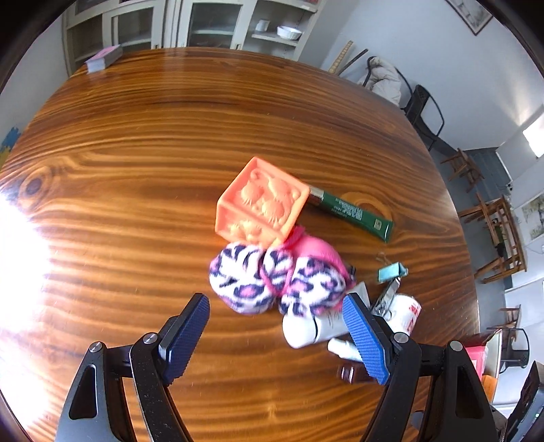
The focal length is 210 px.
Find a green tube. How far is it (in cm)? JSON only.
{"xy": [354, 214], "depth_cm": 21.3}
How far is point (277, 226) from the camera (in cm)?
13.9
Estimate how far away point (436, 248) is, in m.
0.275
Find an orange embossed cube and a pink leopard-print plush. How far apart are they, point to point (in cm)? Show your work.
Orange embossed cube: pixel (262, 204), depth ≈ 14.3 cm
Pink leopard-print plush: pixel (272, 282), depth ≈ 12.7 cm
Gap in the image plane ≈ 5.1 cm
Depth gap = 14.3 - 12.7 = 1.6 cm
Straight-line distance = sqrt(gap in the image plane^2 + depth gap^2) = sqrt(5.1^2 + 1.6^2) = 5.3 cm
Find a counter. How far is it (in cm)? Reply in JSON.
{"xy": [136, 153], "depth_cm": 18.1}
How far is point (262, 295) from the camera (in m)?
0.127
